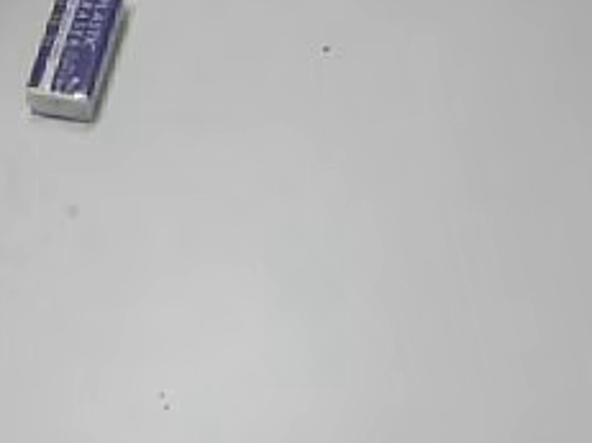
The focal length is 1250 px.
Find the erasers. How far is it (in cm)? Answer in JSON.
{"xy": [75, 47], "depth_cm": 38.5}
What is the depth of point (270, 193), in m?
0.38
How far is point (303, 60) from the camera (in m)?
0.41
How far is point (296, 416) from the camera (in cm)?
34.5
